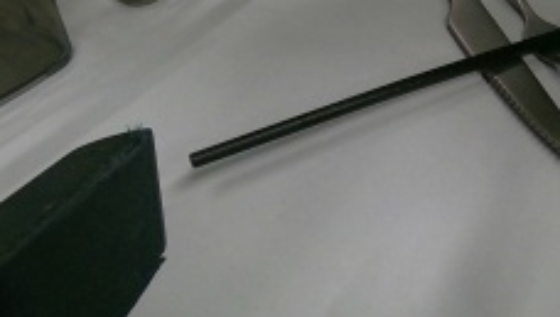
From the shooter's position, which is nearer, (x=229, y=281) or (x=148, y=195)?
(x=148, y=195)

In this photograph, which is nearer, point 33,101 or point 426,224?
point 426,224

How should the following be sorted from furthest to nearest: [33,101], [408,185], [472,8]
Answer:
[472,8] > [33,101] > [408,185]

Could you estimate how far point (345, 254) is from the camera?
0.530ft

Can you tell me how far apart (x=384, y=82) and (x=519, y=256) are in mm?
82

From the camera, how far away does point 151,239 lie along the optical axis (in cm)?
9.3

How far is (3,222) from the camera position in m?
0.070

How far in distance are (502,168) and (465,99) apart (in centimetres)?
3.3

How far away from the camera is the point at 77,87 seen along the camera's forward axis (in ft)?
0.666

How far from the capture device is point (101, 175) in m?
0.080

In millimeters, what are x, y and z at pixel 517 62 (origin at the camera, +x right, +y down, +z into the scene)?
(97, -39, 205)

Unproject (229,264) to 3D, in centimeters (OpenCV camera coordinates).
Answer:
(-1.3, 3.0, 16.1)

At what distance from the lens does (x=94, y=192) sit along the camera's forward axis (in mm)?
77

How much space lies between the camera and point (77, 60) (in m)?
0.211

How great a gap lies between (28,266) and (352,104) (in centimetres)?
14.1

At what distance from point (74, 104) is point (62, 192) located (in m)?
0.131

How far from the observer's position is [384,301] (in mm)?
153

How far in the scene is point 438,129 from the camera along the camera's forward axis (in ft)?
0.621

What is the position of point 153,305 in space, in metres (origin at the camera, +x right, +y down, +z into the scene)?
(-0.033, 0.039, 0.155)

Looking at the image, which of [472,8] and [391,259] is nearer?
[391,259]

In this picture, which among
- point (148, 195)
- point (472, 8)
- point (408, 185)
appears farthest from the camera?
point (472, 8)

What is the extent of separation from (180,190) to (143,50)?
0.220 feet

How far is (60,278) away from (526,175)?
153 millimetres
